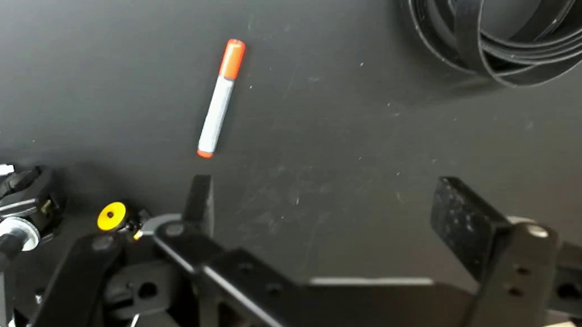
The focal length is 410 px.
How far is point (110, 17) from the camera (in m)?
0.39
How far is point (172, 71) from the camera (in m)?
0.42
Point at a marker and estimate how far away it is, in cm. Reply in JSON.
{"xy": [220, 98], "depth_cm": 42.3}
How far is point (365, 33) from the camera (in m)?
0.43
